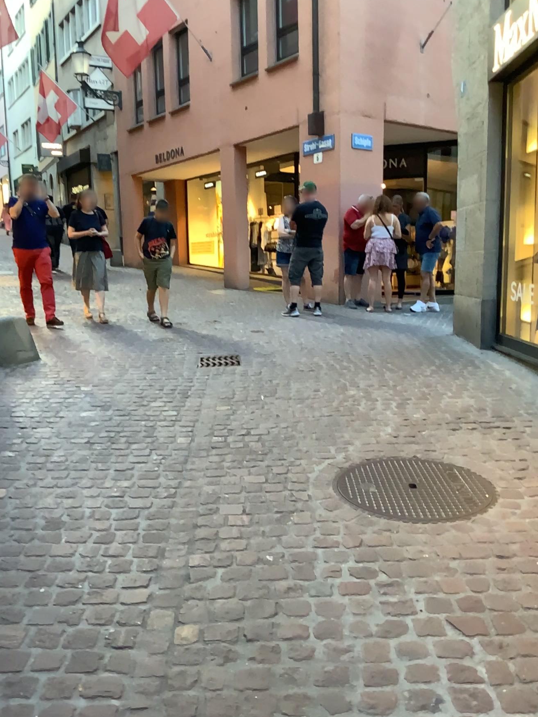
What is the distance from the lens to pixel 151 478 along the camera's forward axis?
3.12 metres

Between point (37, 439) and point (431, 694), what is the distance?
2.64 metres

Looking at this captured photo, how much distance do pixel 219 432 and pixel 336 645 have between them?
77.6 inches

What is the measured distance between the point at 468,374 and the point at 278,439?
1935mm

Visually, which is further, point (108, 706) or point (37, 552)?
point (37, 552)

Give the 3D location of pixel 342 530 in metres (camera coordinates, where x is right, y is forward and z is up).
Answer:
(0.29, 2.57, -0.68)

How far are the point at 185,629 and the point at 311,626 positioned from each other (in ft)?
1.25

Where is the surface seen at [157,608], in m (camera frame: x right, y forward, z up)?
(-0.36, 2.10, -0.80)

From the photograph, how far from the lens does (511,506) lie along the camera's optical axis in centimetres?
272

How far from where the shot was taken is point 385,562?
91.4 inches

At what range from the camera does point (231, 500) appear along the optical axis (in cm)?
288

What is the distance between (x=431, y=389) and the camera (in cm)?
451

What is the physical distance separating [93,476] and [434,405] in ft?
7.13

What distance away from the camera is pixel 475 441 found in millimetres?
3499

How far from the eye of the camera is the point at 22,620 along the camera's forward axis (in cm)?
204

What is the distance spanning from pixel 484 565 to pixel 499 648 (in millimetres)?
448

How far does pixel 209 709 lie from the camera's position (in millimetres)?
1666

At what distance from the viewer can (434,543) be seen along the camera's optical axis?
8.01ft

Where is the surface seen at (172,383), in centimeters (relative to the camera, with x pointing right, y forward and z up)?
(-70, 480, -19)
